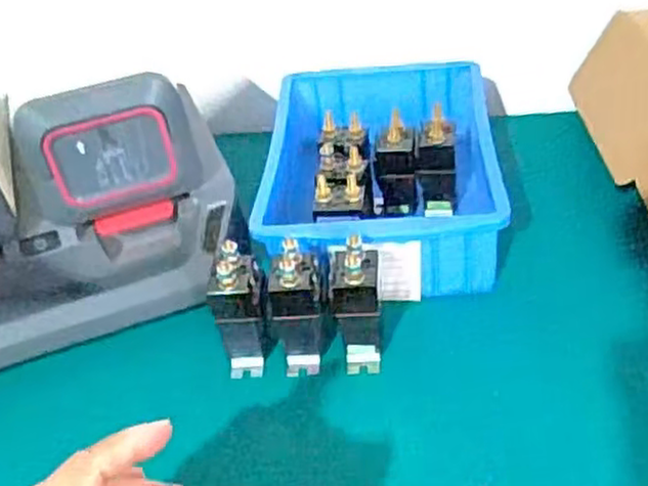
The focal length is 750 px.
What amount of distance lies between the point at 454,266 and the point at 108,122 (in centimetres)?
25.3

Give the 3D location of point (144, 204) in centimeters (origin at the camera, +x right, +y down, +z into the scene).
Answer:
(-12.8, -2.8, 54.3)

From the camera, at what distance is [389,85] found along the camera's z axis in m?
0.683

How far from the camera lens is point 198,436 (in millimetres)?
479

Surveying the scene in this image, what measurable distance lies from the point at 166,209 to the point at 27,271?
10.5cm

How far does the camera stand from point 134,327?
54.3 centimetres

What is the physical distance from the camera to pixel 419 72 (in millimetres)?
678

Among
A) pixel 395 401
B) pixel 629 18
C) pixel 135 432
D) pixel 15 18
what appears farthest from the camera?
pixel 15 18

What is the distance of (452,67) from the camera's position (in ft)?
2.204

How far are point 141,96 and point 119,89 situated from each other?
0.015 metres

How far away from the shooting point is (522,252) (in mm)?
569

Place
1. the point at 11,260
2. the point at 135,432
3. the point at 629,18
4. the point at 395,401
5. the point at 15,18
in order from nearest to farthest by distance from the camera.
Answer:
the point at 135,432, the point at 395,401, the point at 11,260, the point at 629,18, the point at 15,18

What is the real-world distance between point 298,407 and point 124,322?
5.73 inches

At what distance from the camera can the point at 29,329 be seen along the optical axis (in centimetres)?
51.8

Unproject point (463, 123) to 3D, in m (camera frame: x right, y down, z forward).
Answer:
(0.123, -0.106, 0.658)

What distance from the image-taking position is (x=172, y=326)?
0.540 meters

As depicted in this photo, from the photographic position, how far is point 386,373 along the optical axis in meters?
0.494

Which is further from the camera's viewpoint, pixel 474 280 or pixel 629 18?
pixel 629 18

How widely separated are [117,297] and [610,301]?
347 mm

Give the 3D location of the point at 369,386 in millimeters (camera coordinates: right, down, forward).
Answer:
(30, 94, 490)

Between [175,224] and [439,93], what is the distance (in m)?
0.270

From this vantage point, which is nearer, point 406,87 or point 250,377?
point 250,377
